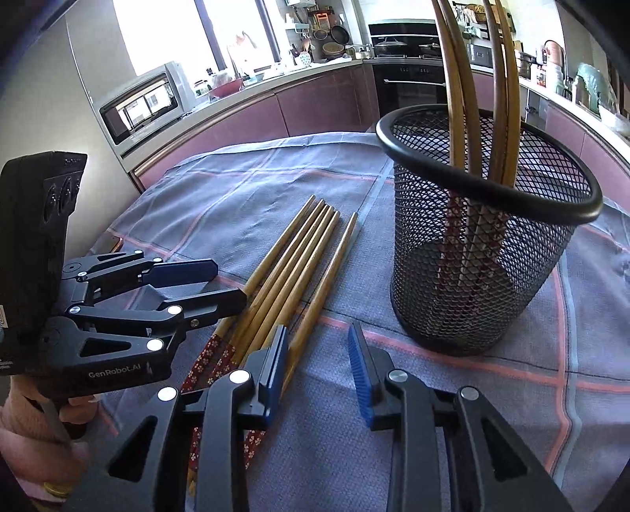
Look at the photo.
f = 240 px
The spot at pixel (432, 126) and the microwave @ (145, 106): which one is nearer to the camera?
The spot at pixel (432, 126).

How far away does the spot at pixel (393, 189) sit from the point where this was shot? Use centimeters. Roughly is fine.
Approximately 20 centimeters.

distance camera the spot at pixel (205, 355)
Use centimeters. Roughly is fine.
Approximately 13 centimeters.

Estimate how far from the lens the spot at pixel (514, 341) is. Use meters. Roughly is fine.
Approximately 0.10 meters.

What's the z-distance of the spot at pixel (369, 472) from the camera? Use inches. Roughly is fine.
Approximately 3 inches.

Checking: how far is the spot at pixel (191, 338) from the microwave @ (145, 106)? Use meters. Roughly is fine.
Approximately 0.87 meters.

